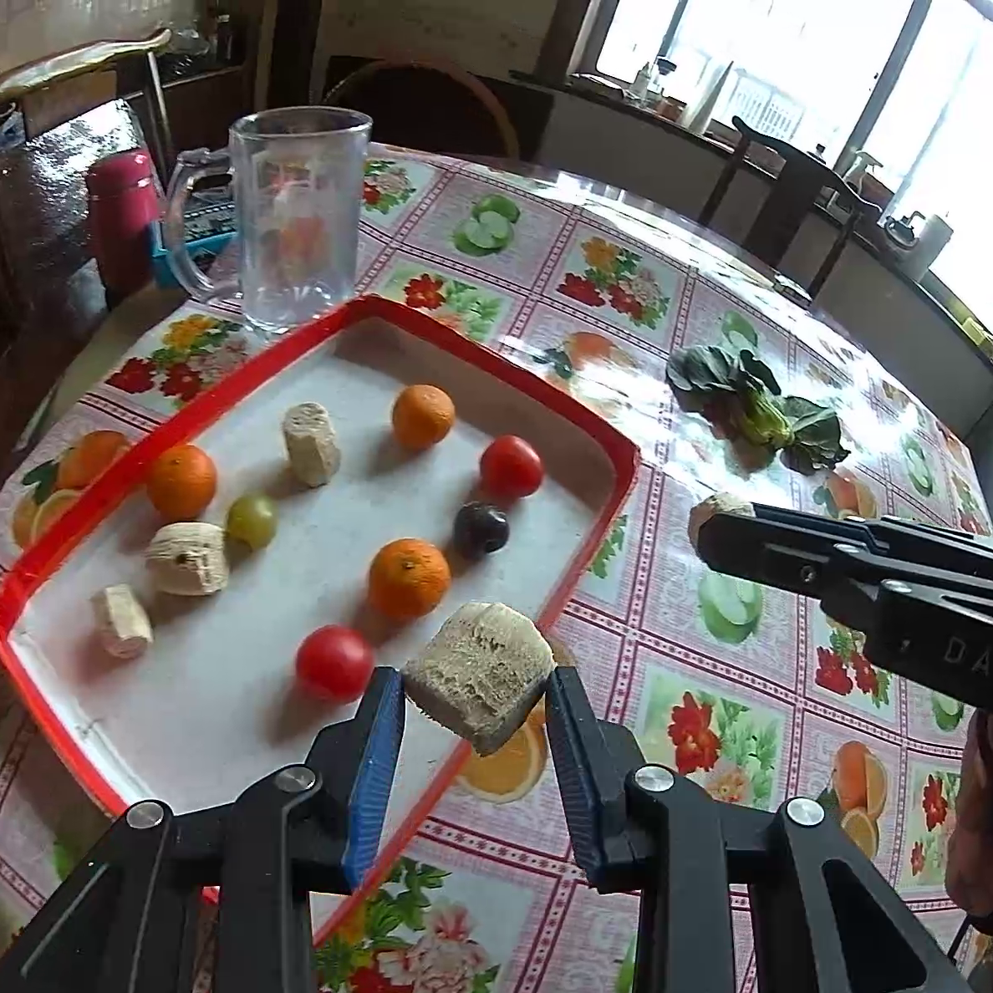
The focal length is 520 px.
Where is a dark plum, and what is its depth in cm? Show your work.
Pixel: (481, 529)
Edge pixels: (454, 526), (508, 538)
Apparent size = sqrt((508 - 454)^2 + (538 - 526)^2) = 55 px
True size ≈ 2.7 cm
Depth = focal length * true size / apparent size = 520 * 2.7 / 55 = 25.5 cm
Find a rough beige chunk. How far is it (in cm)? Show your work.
Pixel: (478, 689)
Edge pixels: (438, 723), (531, 621)
Apparent size = sqrt((531 - 438)^2 + (723 - 621)^2) = 138 px
True size ≈ 3.2 cm
Depth = focal length * true size / apparent size = 520 * 3.2 / 138 = 12.1 cm
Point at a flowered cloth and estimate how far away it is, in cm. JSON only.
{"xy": [714, 725], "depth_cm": 23.8}
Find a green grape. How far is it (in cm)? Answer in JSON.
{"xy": [251, 520], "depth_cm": 21.6}
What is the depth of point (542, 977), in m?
0.161
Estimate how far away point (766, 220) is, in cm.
103.0
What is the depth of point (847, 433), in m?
0.389
